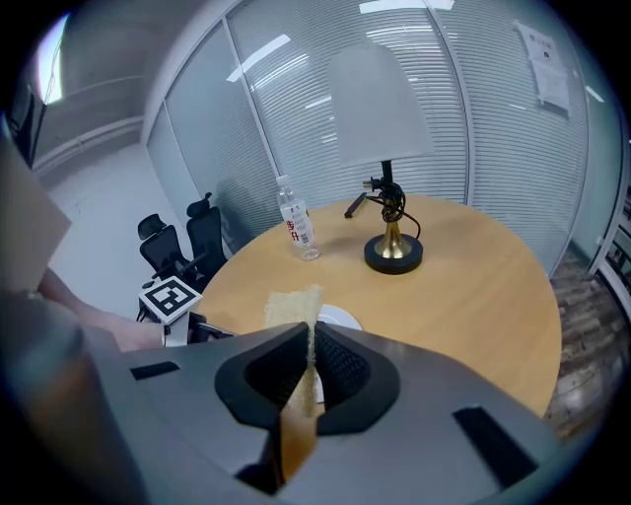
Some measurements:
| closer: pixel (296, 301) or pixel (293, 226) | Pixel (296, 301) |
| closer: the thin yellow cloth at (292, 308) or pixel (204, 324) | The thin yellow cloth at (292, 308) |
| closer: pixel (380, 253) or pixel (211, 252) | Pixel (380, 253) |
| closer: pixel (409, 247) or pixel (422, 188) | Pixel (409, 247) |
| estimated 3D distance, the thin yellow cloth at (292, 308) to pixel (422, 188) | 0.830 m |
